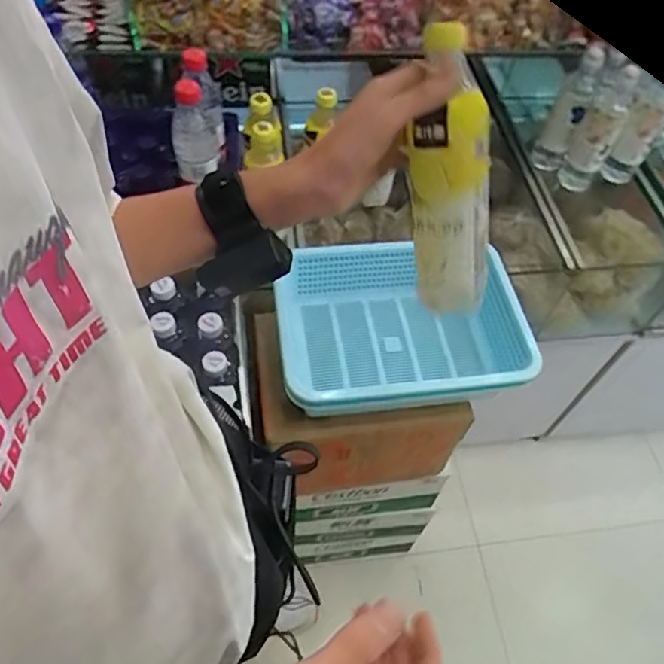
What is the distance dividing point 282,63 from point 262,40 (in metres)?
0.411

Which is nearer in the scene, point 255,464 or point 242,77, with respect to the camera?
point 255,464

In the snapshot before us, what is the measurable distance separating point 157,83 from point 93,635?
1195 millimetres

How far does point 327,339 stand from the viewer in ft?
2.952

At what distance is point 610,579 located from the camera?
1599 mm

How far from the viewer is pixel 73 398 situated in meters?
0.288

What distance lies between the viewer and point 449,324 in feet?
3.081

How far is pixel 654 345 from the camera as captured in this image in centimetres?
123.0

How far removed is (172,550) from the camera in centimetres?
35.7

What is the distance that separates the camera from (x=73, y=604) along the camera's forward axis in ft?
1.008

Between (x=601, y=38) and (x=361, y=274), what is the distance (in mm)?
853

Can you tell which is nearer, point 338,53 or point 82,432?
point 82,432

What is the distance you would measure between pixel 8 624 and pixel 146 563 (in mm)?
86

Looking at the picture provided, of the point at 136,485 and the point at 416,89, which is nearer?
the point at 136,485

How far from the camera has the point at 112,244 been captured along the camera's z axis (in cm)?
34.4

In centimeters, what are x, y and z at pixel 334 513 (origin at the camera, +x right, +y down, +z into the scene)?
(0.5, 36.1, 113.9)

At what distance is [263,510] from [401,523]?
0.771 meters

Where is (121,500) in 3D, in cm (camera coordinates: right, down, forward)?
(-11.7, 9.3, 31.8)

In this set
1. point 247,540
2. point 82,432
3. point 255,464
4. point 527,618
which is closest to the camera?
point 82,432

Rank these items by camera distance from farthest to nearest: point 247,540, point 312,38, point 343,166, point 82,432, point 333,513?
point 333,513
point 312,38
point 247,540
point 343,166
point 82,432

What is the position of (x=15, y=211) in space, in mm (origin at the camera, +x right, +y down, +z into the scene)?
(-138, -52, 250)

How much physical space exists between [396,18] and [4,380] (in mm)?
998

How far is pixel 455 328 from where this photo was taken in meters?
0.932
